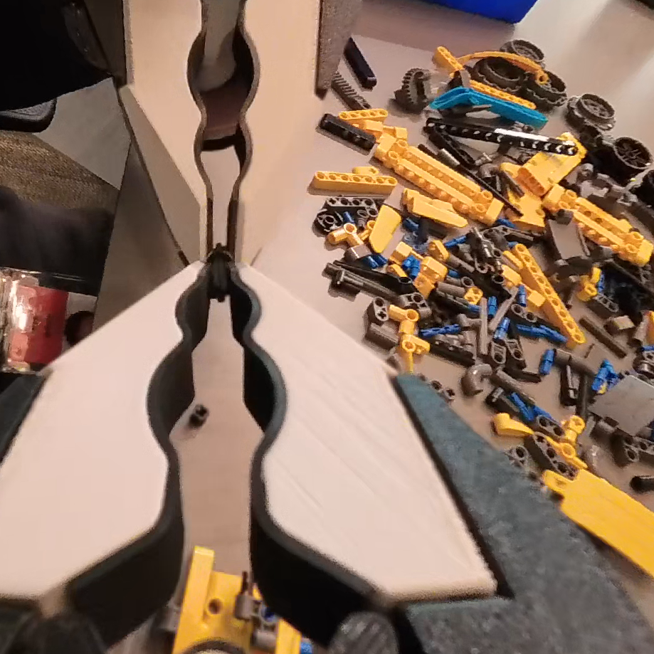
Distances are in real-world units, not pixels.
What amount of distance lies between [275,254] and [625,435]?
20.1 centimetres

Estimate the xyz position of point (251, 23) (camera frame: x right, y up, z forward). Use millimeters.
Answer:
(-25, 96, 179)

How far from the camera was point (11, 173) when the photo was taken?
3.781 ft

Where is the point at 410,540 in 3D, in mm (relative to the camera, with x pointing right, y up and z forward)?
(9, -26, 73)

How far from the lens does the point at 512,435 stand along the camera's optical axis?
12.10 inches

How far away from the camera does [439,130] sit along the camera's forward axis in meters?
0.42

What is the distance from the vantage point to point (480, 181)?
408 mm

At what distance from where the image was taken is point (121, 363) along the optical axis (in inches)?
3.72

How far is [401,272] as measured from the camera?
1.092 ft

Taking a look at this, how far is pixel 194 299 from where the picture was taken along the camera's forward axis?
118 mm

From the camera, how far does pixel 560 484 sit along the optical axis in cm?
29.2

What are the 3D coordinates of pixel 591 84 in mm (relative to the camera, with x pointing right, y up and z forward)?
(225, 214, 552)

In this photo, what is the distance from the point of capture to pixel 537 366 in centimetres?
34.1
